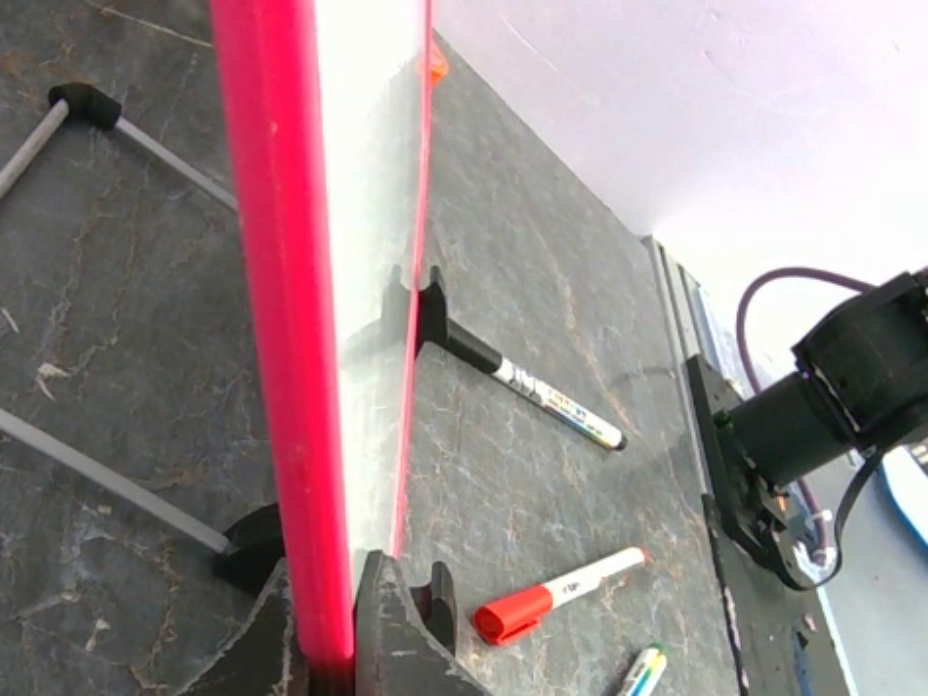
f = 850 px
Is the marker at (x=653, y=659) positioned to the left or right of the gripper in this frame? Right
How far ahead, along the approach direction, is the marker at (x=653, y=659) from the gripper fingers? 76 millimeters
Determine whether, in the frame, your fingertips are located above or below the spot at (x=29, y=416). Below
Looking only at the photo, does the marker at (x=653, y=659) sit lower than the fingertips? Yes
